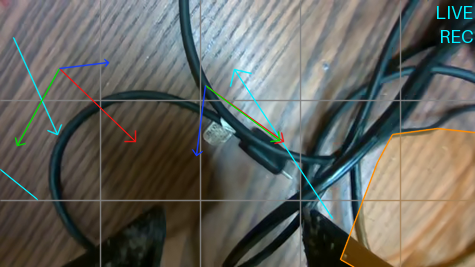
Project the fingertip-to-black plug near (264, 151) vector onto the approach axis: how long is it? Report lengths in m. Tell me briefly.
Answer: 0.027 meters or so.
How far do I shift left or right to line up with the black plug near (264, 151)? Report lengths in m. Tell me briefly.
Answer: About 0.013 meters to the right.
